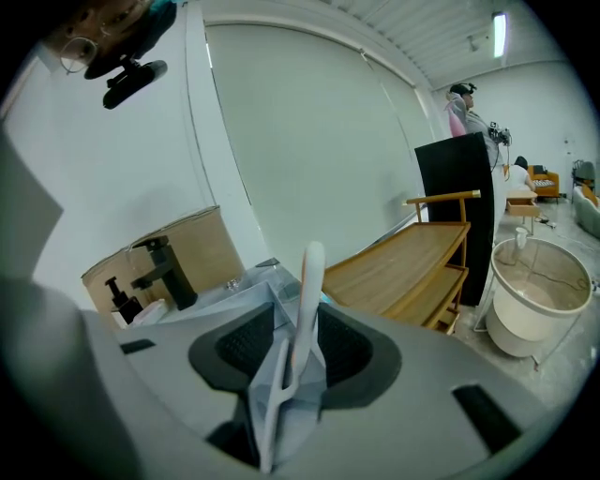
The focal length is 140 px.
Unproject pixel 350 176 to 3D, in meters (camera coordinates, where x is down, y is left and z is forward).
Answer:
(-0.375, -0.315, 0.832)

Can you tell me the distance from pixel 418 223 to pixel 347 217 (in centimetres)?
40.5

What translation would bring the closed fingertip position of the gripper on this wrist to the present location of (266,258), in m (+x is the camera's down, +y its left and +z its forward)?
(0.017, 0.099, 0.327)

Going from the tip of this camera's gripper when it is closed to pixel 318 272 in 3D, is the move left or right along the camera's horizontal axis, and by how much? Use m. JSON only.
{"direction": "right", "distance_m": 0.019}

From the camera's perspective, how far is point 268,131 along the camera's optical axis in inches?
23.15

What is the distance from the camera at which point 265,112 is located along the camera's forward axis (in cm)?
56.9

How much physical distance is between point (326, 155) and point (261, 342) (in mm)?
872

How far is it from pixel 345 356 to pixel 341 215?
80.5cm

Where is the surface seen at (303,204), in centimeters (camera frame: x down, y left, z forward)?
(-15.6, -1.5, 70.2)

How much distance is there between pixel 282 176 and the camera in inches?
25.32

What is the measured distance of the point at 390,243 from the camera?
54.6 centimetres

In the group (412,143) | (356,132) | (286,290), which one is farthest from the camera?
(412,143)

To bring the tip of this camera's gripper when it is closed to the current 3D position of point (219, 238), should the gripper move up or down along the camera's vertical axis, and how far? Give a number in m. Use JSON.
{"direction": "up", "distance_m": 0.045}

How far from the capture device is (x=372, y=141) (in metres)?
0.928

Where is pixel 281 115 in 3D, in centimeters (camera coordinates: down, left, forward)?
(-62.8, 9.7, 60.6)

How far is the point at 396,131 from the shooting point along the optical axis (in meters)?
1.110

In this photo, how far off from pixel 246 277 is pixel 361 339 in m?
0.324

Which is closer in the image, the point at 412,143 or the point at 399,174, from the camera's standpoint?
the point at 399,174

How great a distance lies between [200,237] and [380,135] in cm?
144.6

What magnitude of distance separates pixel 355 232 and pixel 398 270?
1.744 ft

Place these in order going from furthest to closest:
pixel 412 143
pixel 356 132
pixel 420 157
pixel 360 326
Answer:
pixel 412 143 > pixel 356 132 > pixel 420 157 > pixel 360 326

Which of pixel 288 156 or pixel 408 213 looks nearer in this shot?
pixel 288 156

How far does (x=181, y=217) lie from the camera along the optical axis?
0.341 metres

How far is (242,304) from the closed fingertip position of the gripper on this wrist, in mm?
220

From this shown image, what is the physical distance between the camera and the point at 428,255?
1.196 ft

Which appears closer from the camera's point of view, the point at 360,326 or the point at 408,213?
the point at 360,326

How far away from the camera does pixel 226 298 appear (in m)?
0.260
